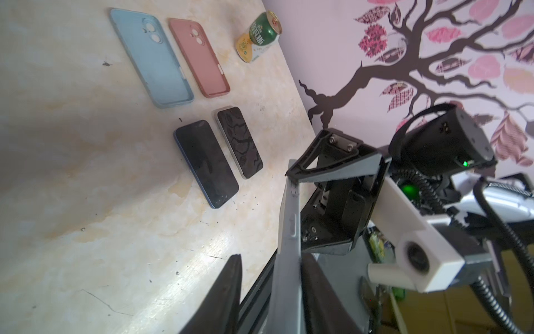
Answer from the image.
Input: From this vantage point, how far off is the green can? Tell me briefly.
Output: Close to 42.9 centimetres.
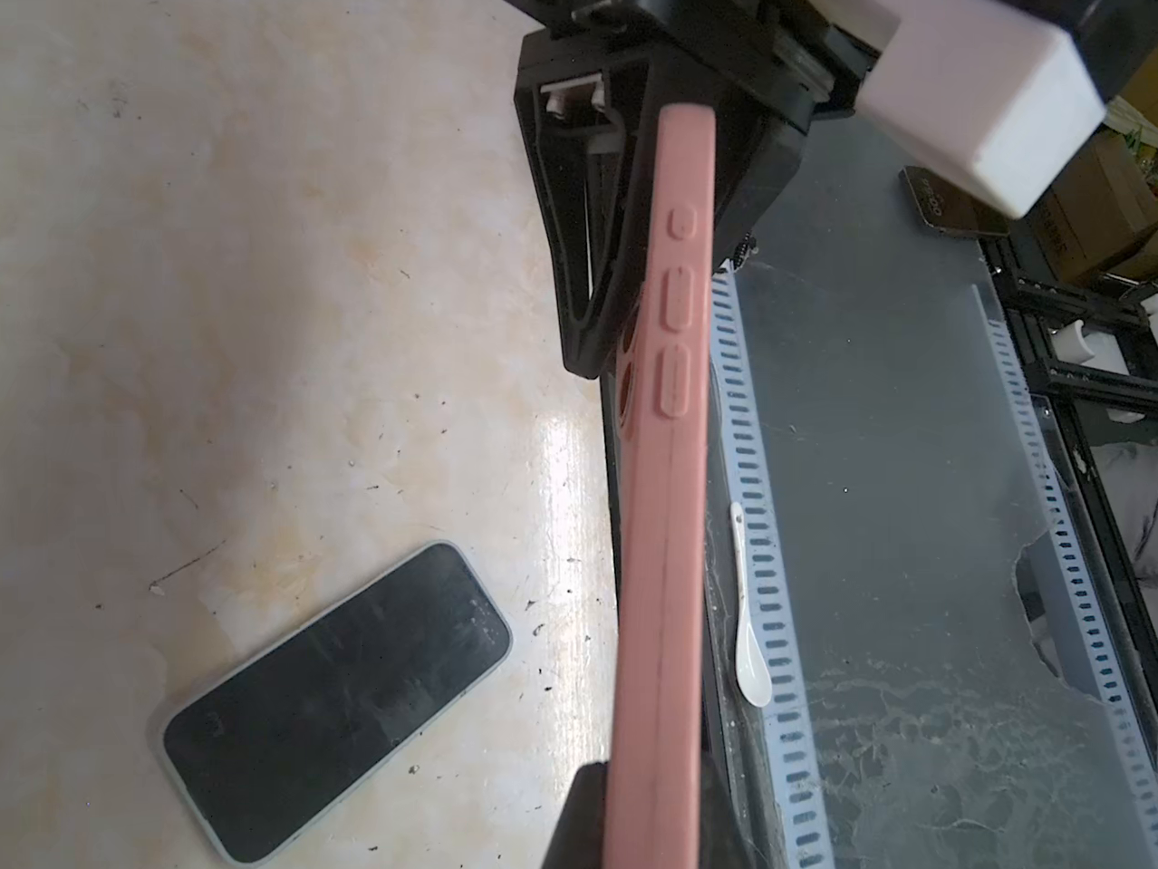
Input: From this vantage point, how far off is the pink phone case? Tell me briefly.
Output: Close to 8.5 centimetres.
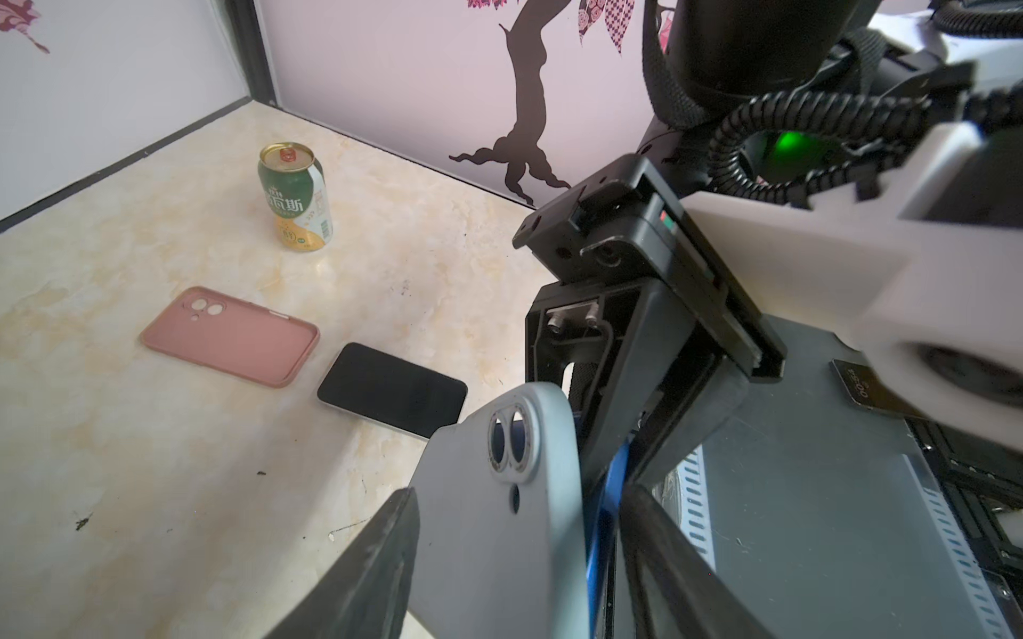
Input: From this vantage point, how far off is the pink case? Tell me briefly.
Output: Close to 38.7 centimetres.
